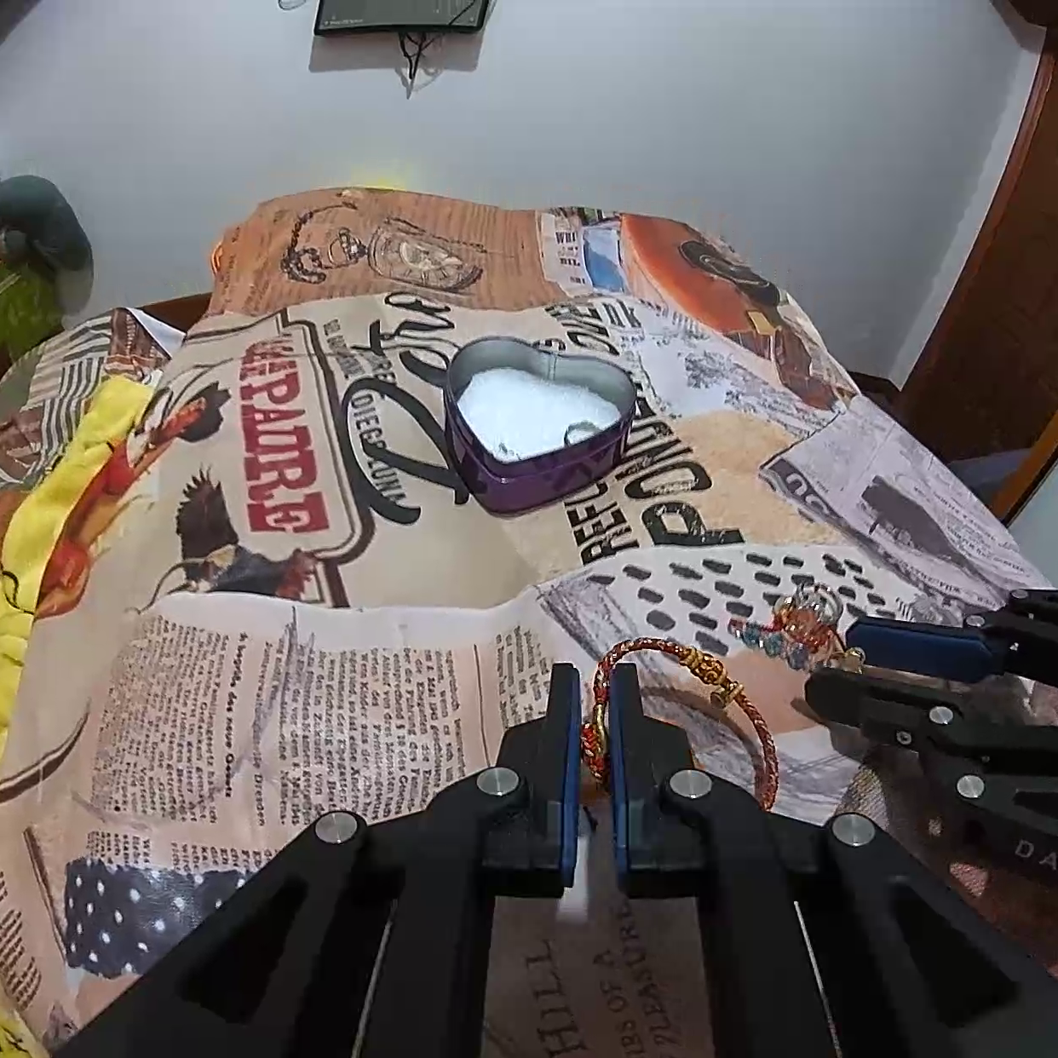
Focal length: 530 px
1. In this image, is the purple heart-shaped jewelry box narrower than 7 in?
yep
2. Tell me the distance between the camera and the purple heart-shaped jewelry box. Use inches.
9.3 in
